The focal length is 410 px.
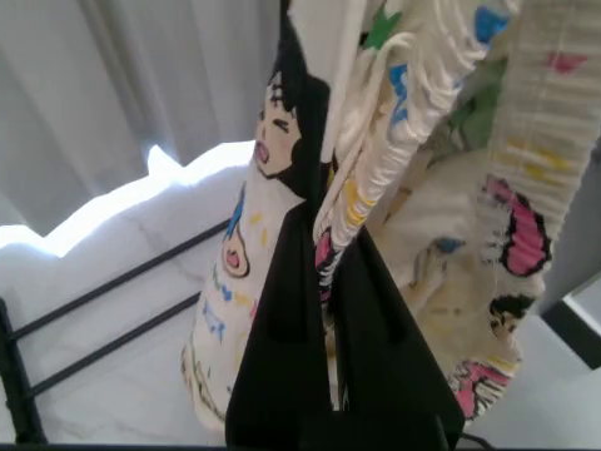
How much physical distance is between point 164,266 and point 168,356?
22.1cm

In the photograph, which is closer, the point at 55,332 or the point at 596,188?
the point at 55,332

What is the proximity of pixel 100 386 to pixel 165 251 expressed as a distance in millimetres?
334

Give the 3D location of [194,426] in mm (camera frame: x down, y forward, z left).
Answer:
(395, 789, 208)

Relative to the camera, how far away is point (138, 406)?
0.799 m

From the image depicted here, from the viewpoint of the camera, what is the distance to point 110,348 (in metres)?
0.855

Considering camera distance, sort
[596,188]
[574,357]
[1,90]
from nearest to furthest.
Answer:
[1,90] < [574,357] < [596,188]

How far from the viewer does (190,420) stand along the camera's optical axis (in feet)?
2.606

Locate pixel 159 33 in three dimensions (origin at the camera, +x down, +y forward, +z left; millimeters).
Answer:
(-406, 849, 297)

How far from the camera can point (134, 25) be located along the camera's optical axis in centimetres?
81.0

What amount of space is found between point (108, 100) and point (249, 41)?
14.03 inches

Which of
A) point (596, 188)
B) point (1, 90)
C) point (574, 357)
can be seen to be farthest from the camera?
point (596, 188)

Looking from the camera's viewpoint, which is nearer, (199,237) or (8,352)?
(8,352)

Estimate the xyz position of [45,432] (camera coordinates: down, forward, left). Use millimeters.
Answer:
(398, 758, 489)

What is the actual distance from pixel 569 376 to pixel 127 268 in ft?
3.352

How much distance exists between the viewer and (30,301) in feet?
2.972

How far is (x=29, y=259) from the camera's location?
3.136 ft

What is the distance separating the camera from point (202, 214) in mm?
1068

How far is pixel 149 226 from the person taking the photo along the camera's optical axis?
1036mm

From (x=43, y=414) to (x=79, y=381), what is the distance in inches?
3.24

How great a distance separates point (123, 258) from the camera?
98.3cm

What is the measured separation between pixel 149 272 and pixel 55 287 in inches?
8.55
